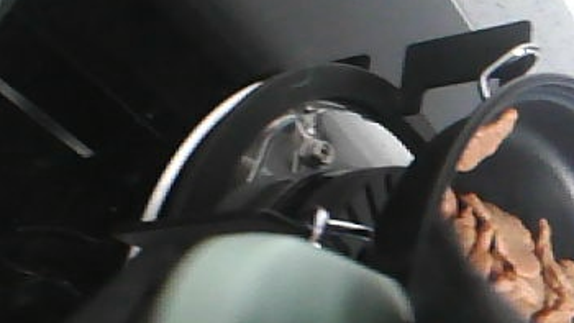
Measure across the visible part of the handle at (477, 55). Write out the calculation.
Actual span: about 4.9 cm
Edges: (402, 83), (530, 37)
Span in pixels = sqrt((530 - 402)^2 + (83 - 37)^2) = 136 px
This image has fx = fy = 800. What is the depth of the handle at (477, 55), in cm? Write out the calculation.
Depth = focal length * actual span / span in pixels = 800 * 4.9 / 136 = 28.8 cm
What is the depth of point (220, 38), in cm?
24.8
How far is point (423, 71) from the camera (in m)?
0.287
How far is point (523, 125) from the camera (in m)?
0.242
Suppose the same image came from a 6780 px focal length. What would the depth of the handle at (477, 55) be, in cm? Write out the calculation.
Depth = focal length * actual span / span in pixels = 6780 * 4.9 / 136 = 244.3 cm
